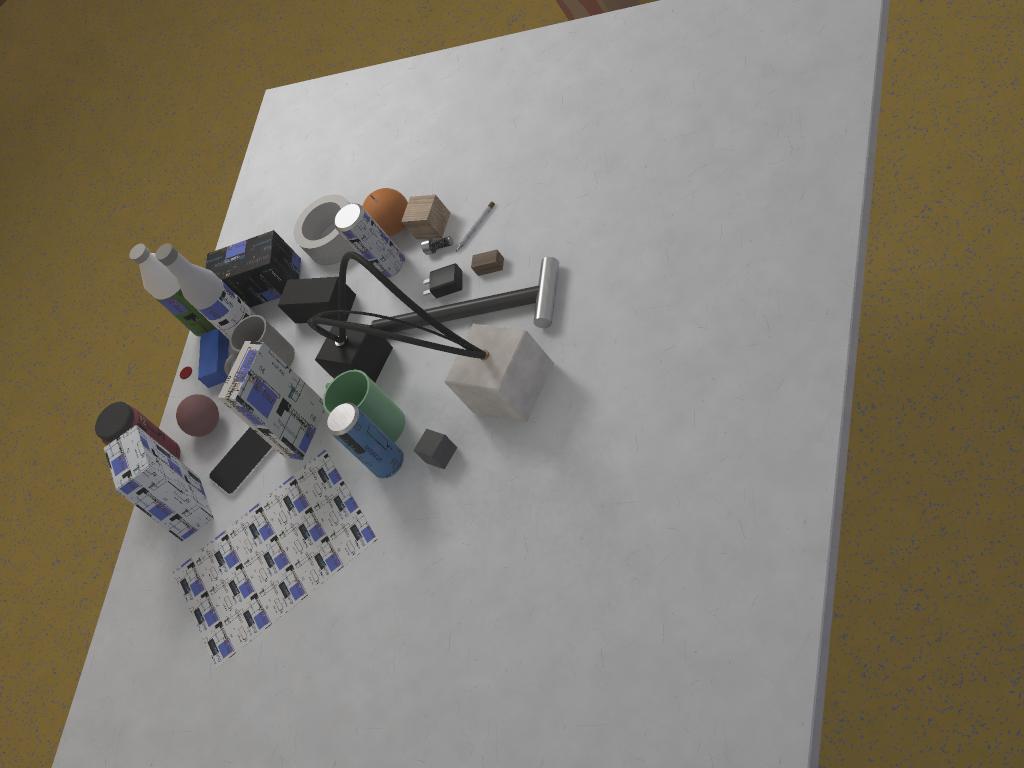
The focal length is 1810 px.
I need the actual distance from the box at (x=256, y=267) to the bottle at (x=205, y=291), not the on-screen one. 0.11 m.
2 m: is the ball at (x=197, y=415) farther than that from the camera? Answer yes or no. Yes.
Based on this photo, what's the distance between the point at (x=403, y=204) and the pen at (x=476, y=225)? 0.13 m.
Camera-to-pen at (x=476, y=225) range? 2.80 m.
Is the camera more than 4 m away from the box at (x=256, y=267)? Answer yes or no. No.
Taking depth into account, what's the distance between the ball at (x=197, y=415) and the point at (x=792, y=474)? 0.99 m.
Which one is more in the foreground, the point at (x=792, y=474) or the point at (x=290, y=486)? The point at (x=792, y=474).
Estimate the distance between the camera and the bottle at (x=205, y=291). 2.81 m.
